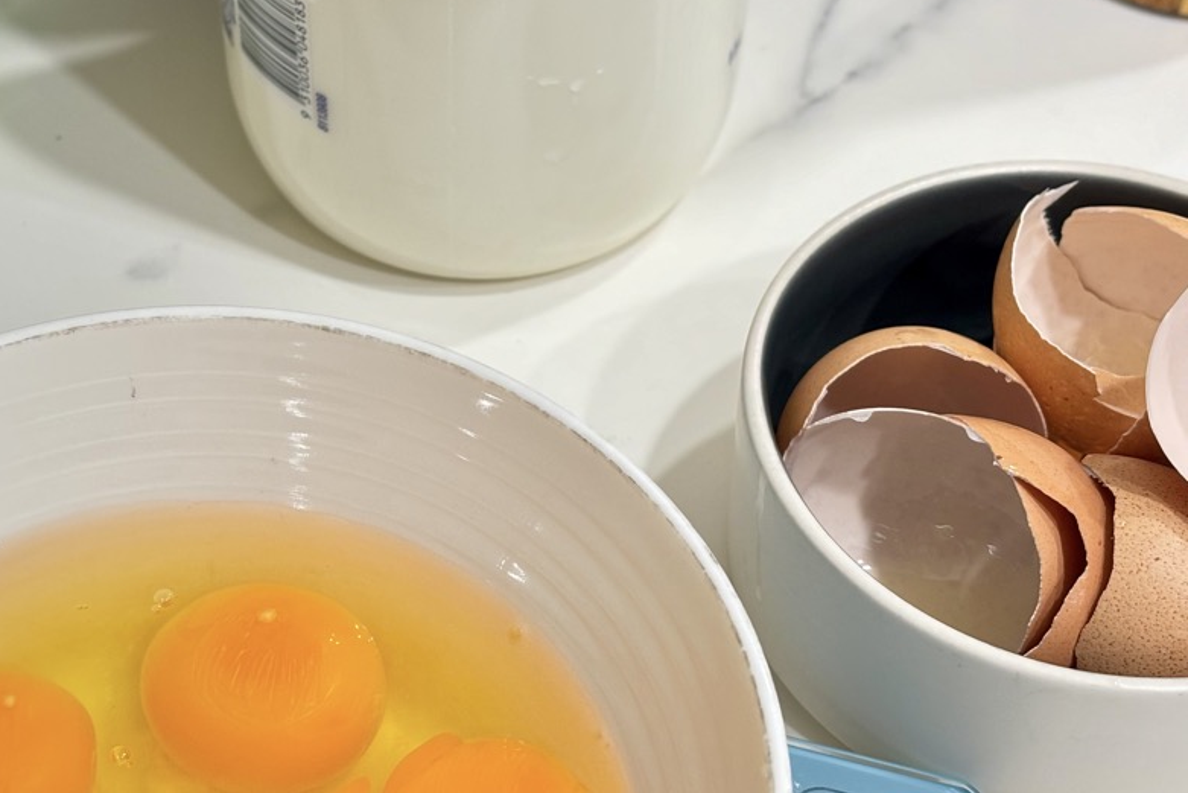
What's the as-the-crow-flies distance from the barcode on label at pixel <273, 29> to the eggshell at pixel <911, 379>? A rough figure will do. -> roughly 13 cm
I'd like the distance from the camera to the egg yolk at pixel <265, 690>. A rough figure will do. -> roughly 42 cm
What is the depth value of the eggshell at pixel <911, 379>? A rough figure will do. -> roughly 44 cm
